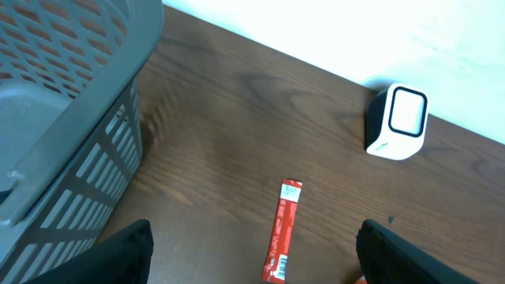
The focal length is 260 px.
How far do you reckon the basket @ (77, 43) is from the white barcode scanner @ (397, 115) (millimeters)? About 476 mm
How big is the white barcode scanner along its longest side (millimeters)? About 139 mm
Let me know the depth of the basket. I need it in millimeters. About 248 mm
What depth would a depth sensor at the camera report for the white barcode scanner (millimeters)? About 453 mm
